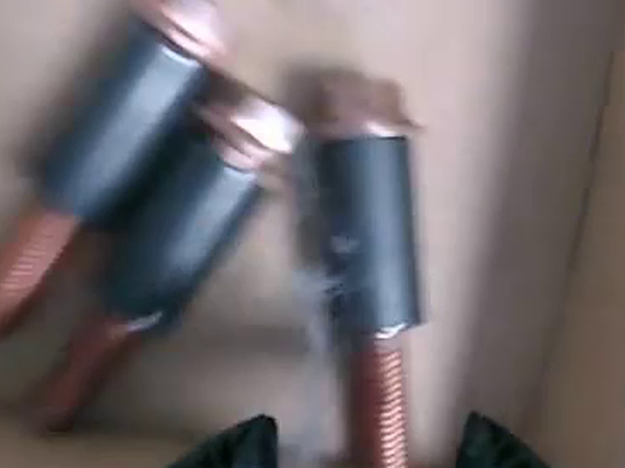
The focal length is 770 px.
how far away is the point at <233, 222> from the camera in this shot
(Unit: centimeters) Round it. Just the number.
14
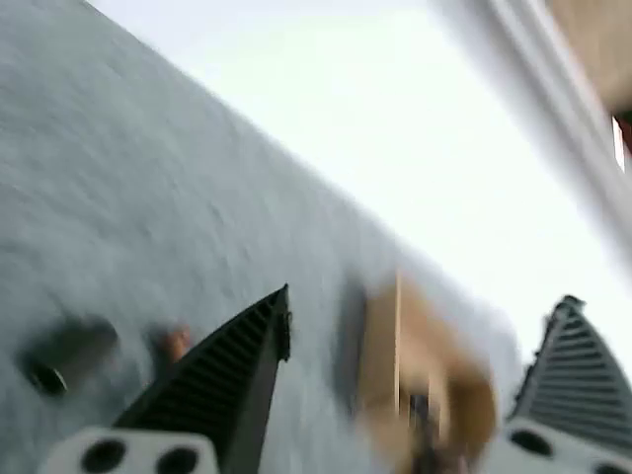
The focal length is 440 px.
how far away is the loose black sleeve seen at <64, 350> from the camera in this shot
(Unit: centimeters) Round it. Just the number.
18
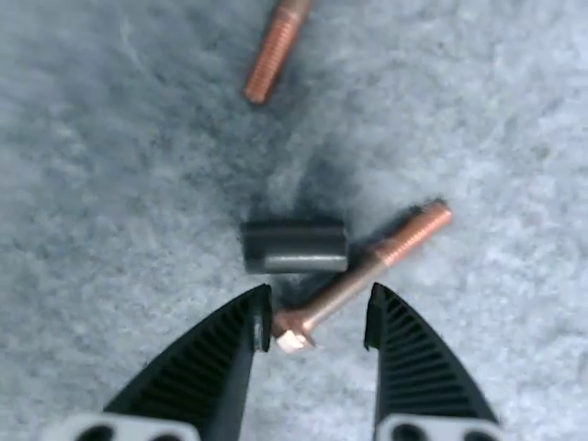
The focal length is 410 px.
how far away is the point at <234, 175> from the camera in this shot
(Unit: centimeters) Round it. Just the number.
14
